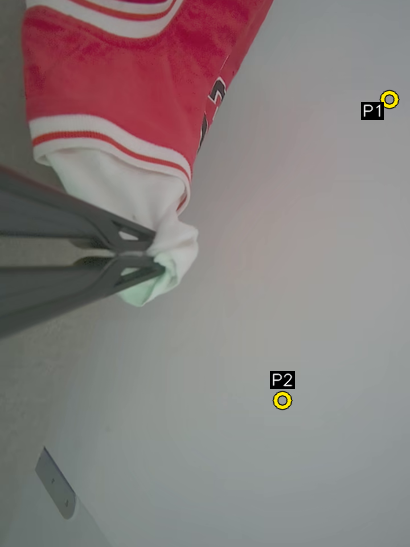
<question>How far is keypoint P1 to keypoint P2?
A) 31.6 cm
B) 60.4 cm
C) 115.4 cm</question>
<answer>A) 31.6 cm</answer>
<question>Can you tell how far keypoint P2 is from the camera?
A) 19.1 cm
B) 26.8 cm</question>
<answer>B) 26.8 cm</answer>
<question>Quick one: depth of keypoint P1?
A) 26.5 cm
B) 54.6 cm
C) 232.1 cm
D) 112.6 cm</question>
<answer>A) 26.5 cm</answer>
